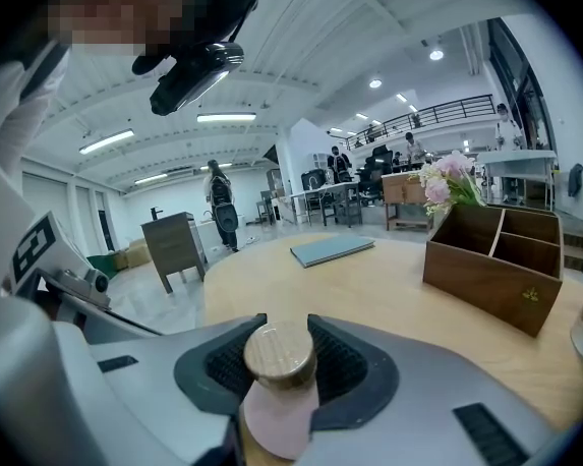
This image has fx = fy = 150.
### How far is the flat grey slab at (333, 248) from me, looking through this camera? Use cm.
39.8 centimetres.

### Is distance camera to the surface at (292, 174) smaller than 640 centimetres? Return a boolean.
True

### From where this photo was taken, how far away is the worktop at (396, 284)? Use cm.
21.6 centimetres.

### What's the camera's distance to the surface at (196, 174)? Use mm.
4787 millimetres.

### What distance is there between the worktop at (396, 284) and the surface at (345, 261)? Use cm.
13.2 centimetres.

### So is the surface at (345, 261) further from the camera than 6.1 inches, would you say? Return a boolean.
True

